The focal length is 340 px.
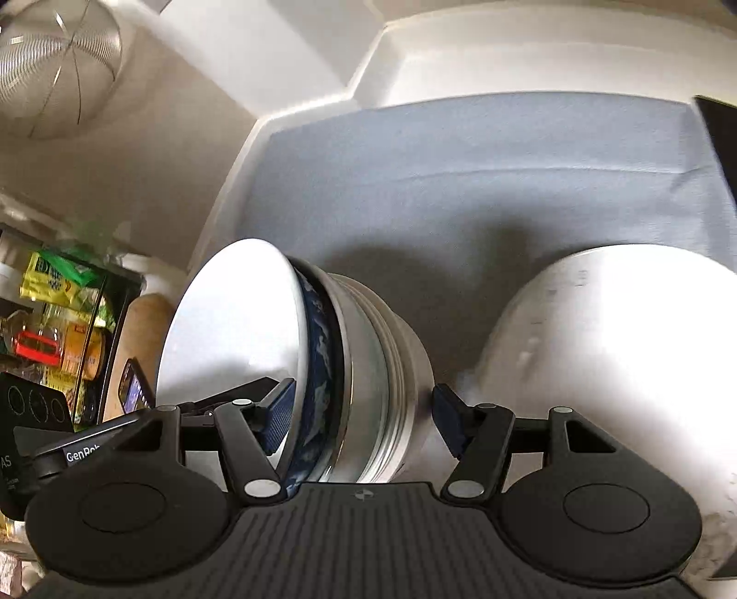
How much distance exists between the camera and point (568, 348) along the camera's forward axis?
6.73 inches

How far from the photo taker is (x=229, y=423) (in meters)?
0.080

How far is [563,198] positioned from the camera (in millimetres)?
203

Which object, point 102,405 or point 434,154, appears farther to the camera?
point 102,405

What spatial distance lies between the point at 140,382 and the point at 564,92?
584mm

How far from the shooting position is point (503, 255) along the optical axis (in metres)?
0.213

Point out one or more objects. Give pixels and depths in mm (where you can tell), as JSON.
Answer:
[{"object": "wire strainer", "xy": [55, 69]}, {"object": "phone", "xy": [134, 392], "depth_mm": 390}, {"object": "wooden board", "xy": [148, 318], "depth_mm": 445}, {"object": "grey mat", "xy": [461, 184], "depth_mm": 245}, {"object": "big white rounded appliance", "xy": [622, 369], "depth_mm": 151}]

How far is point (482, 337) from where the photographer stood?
20.3cm

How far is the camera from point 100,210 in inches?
9.76

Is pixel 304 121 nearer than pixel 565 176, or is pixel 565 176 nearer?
pixel 565 176

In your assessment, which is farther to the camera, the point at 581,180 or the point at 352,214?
the point at 352,214

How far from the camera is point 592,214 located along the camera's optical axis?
7.39 inches

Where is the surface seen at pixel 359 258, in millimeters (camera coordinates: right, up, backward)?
(3, 41, -273)

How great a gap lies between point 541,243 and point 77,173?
1.265 ft

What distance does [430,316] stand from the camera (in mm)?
226

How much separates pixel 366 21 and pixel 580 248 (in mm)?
352

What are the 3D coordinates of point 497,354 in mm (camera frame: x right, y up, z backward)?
(84, -26, -192)

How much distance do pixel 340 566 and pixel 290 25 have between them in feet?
1.153
